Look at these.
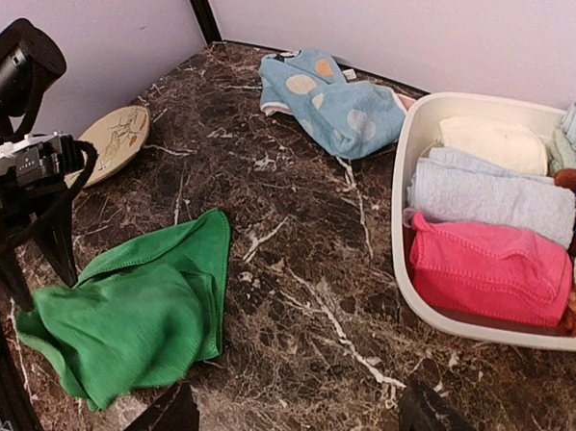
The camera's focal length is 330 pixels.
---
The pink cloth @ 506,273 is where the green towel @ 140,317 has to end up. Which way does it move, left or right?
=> right
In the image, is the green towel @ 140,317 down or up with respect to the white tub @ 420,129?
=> down
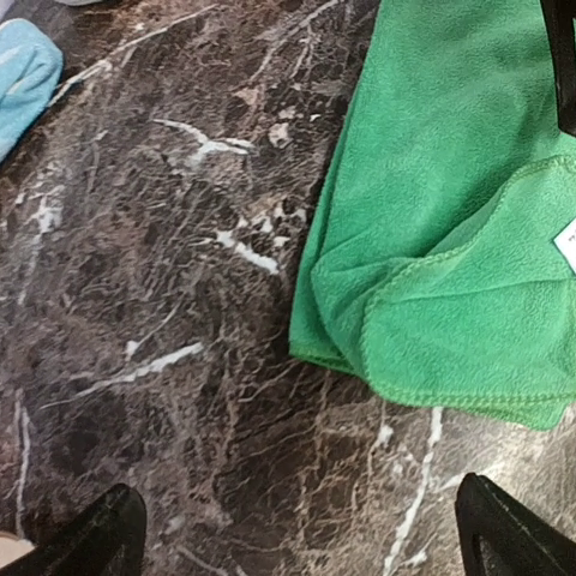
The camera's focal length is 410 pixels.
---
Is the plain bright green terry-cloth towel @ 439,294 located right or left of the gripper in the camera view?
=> right
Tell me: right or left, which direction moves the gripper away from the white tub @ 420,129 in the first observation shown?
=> left
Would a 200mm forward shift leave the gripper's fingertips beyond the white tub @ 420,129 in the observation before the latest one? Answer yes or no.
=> no
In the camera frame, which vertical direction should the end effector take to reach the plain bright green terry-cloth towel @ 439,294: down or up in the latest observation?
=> up
